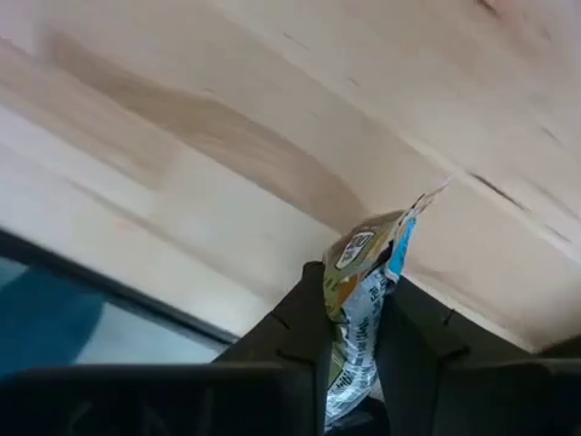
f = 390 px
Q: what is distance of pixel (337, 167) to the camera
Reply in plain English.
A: The photo places pixel (337, 167) at a depth of 124 mm.
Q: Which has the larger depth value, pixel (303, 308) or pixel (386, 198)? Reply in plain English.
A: Comparing pixel (303, 308) with pixel (386, 198), the object at greater depth is pixel (386, 198).
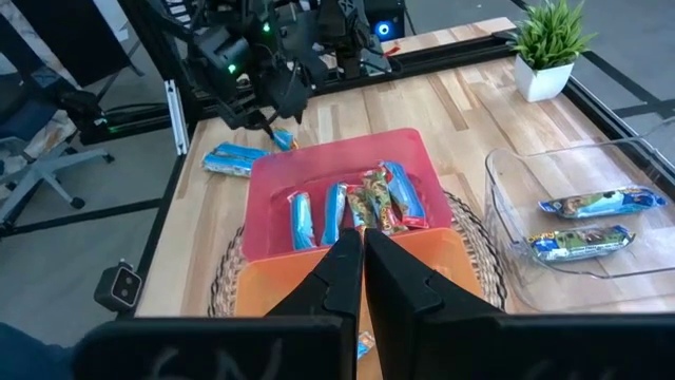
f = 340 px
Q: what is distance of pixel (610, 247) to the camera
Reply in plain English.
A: The photo places pixel (610, 247) at a depth of 386 mm.
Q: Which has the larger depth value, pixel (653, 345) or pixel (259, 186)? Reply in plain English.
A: Comparing pixel (653, 345) with pixel (259, 186), the object at greater depth is pixel (259, 186).
